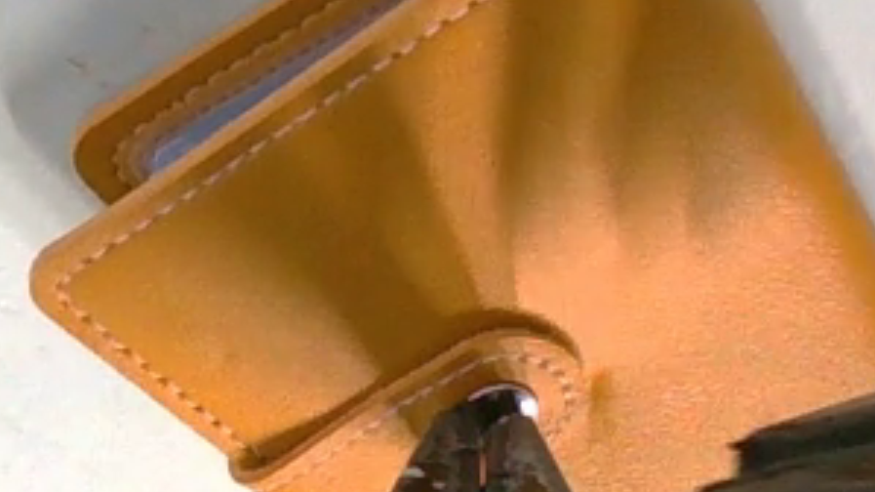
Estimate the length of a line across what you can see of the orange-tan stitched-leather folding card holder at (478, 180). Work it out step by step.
True span: about 7.9 cm
Opposite edges: (213, 442), (790, 79)
Apparent span = sqrt((790 - 213)^2 + (442 - 79)^2) = 682 px
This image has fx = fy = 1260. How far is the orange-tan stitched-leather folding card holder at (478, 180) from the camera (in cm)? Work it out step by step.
Depth = focal length * true span / apparent span = 1260 * 7.9 / 682 = 14.6 cm
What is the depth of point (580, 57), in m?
0.130
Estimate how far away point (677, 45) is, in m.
0.133
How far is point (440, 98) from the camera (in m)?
0.129
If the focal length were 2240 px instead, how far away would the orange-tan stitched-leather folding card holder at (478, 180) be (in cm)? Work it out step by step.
Depth = focal length * true span / apparent span = 2240 * 7.9 / 682 = 25.9 cm
